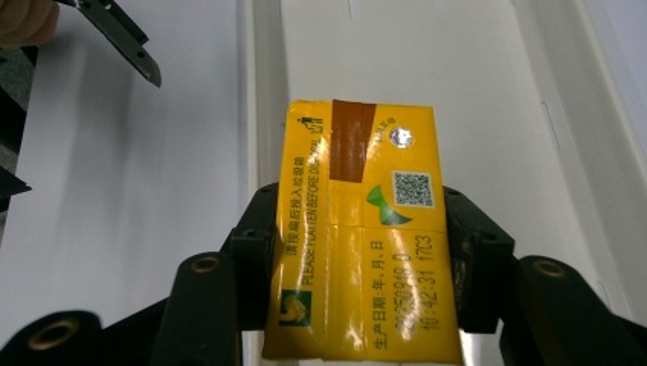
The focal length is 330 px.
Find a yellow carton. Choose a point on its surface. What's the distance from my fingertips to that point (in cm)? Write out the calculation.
Where the fingertips would meet: pixel (349, 202), depth ≈ 11.2 cm
Yellow carton: pixel (362, 304), depth ≈ 7.2 cm
Ahead = object depth − fingertip depth = 7.2 − 11.2 = -4.0 cm
Right of the fingertips ≈ 0.0 cm
Down from the fingertips ≈ 2.0 cm
Total distance = √(ahead² + right² + down²) = √((-4.0)² + 0.0² + 2.0²) = 4.5 cm
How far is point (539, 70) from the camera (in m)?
0.229
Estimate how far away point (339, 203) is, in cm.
8.0
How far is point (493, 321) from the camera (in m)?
0.074
